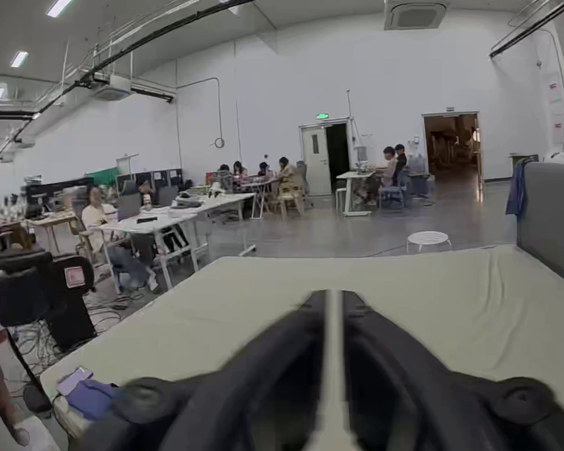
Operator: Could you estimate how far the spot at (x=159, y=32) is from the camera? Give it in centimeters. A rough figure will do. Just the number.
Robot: 356
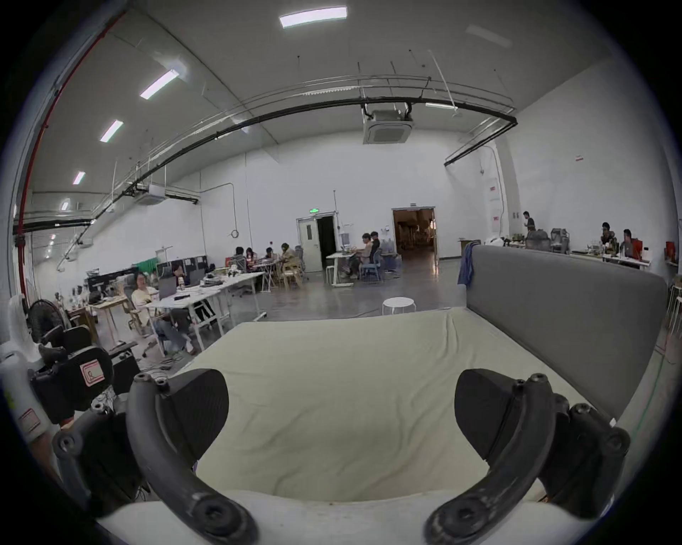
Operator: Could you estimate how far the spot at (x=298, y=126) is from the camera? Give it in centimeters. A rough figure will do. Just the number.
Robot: 572
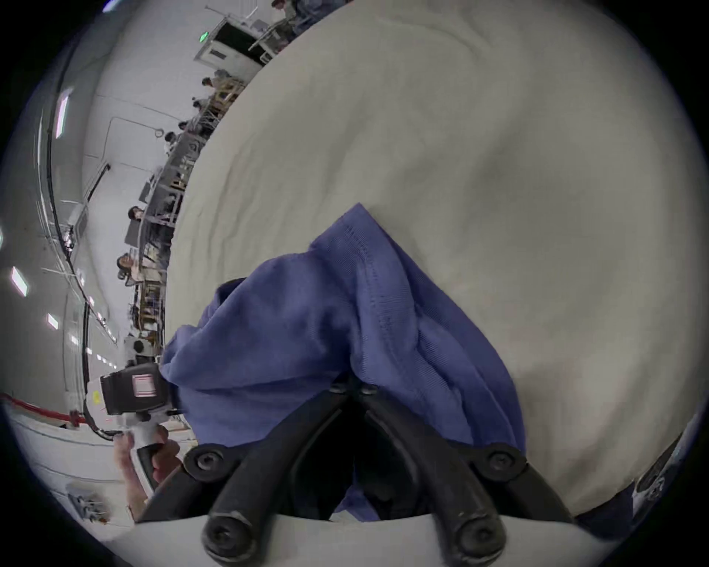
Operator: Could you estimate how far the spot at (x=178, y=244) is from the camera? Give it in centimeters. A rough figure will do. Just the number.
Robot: 59
